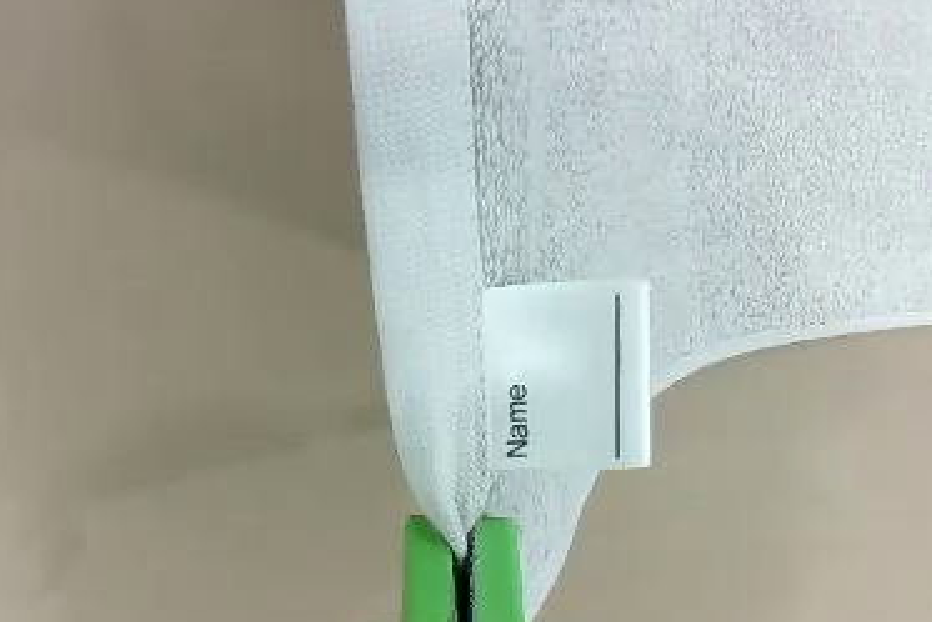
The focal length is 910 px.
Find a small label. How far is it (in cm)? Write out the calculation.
Pixel: (563, 343)
Opposite edges: (565, 283), (565, 465)
Span in the image = 465 - 283 = 182 px
True span ≈ 3.2 cm
Distance from the camera = focal length · true span / span in the image = 910 · 3.2 / 182 = 16.0 cm
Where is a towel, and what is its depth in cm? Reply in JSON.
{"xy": [708, 3], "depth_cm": 23.8}
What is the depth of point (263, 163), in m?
0.232
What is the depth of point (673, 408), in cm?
29.3
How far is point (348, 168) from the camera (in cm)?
23.8
